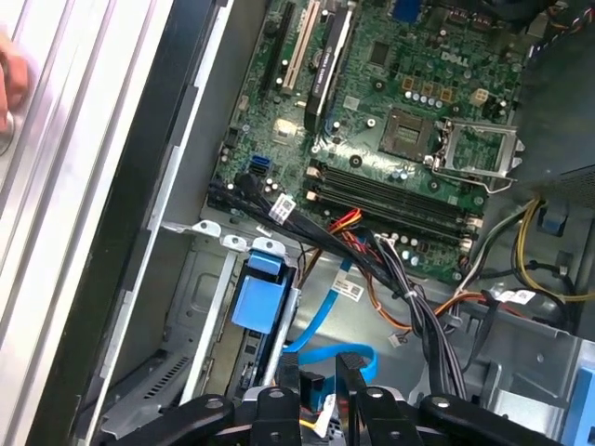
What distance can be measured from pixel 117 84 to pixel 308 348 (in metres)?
0.317

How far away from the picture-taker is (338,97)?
1.118 ft

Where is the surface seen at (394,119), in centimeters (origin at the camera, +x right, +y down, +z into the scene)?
(9.1, -9.9, 33.8)

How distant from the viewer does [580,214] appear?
343 millimetres

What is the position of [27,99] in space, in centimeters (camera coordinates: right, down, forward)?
(-26.2, -12.5, 35.7)

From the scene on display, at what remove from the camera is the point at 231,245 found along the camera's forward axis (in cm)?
19.3

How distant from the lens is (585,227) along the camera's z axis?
0.345 meters

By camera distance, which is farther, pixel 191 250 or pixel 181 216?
pixel 191 250

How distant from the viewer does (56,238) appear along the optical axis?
0.353 m

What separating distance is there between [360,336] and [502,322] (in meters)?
0.130

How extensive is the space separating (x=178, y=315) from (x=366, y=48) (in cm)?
30.6

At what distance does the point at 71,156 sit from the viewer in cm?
35.7

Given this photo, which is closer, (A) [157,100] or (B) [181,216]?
(A) [157,100]

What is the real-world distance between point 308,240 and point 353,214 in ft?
0.127

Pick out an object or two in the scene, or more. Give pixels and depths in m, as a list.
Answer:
- green motherboard (400, 120): 0.339 m

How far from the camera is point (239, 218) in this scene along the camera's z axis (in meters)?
0.344

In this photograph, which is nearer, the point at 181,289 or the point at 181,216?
the point at 181,216

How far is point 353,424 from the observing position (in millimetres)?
108
